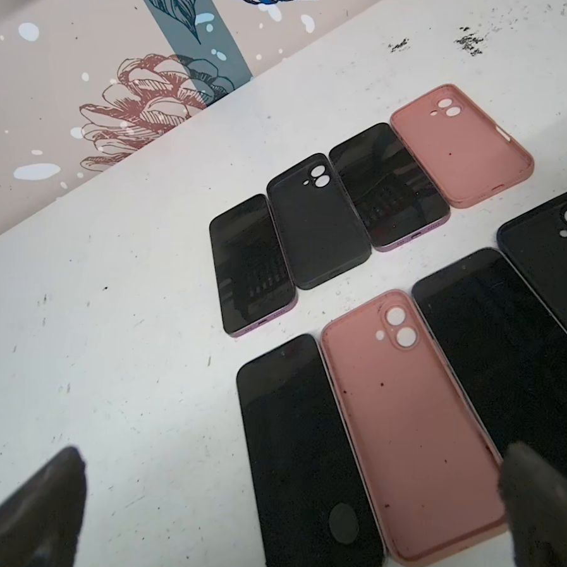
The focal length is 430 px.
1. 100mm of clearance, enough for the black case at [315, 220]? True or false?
True.
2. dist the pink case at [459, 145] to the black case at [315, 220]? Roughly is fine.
~151mm.
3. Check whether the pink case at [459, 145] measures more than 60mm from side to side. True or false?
True.
